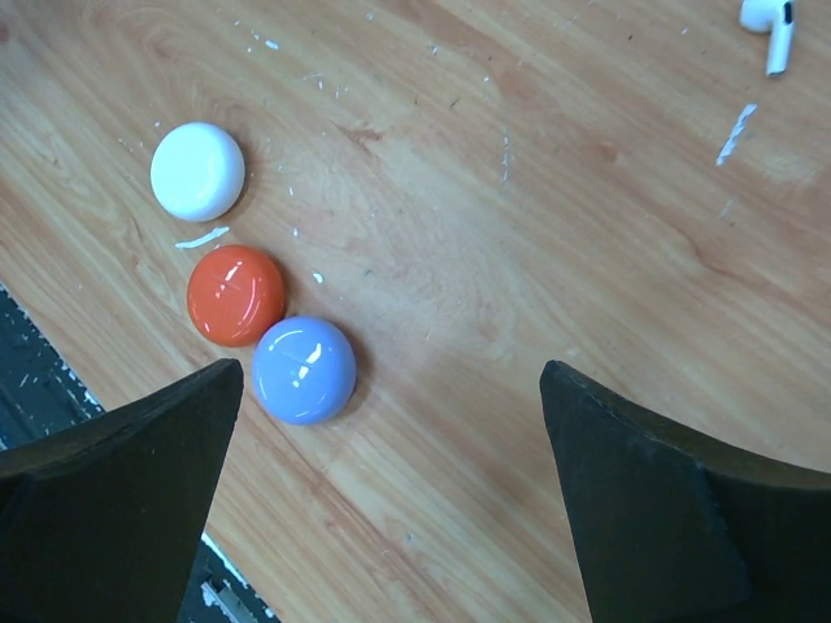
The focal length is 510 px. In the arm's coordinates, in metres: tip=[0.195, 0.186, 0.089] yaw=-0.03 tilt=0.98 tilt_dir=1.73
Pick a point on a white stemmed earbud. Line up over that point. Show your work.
White stemmed earbud: at (760, 22)
Where the gripper would land: (444, 367)
Offset right in the picture ≈ 0.126 m
Offset up in the picture ≈ 0.133 m
Picture right, in the arm's axes = (cos(yaw), sin(yaw)) = (cos(-0.03), sin(-0.03)) = (1.000, -0.030)
Picture up, in the arm's axes = (-sin(yaw), cos(yaw)) = (0.030, 1.000)
Move = offset right · picture right + offset up · picture up = 0.126 · (1.000, -0.030) + 0.133 · (0.030, 1.000) = (0.130, 0.129) m
Target = tip + move = (0.195, 0.186) + (0.130, 0.129) = (0.325, 0.315) m
Distance to move = √(0.130² + 0.129²) = 0.183 m
Lined up to begin with (within 0.02 m)? 0.183 ≥ 0.02, so no
